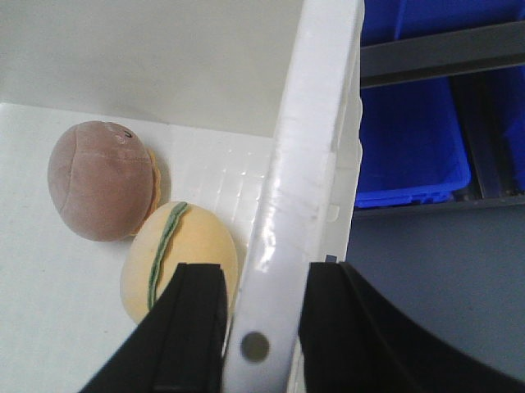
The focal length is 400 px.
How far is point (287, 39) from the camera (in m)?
0.211
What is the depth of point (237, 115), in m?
0.316
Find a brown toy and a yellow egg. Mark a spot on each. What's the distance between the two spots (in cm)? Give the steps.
Brown toy: at (102, 172), depth ≈ 29.1 cm
Yellow egg: at (201, 239), depth ≈ 26.9 cm
Difference across the image ≈ 8.7 cm
Depth difference = 29.1 − 26.9 = 2.2 cm
Total distance = √(difference across the image² + depth difference²) = √(8.7² + 2.2²) = 9.0 cm
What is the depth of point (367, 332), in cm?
7.7
